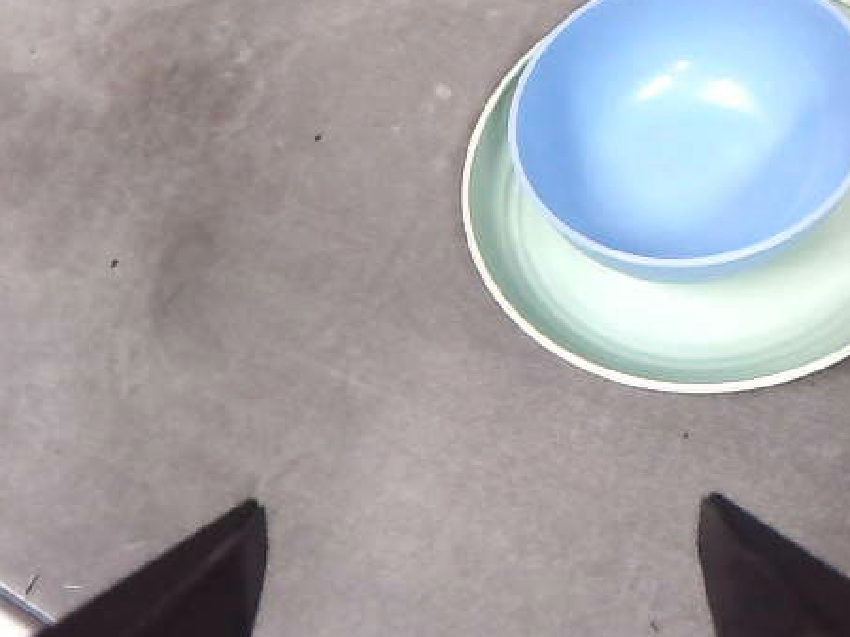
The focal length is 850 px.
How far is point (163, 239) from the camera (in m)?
0.433
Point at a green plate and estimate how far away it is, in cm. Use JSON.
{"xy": [765, 324], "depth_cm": 33.5}
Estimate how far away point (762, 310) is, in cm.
33.8
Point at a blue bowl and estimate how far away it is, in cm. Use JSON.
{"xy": [696, 116], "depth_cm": 38.3}
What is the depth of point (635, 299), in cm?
35.4
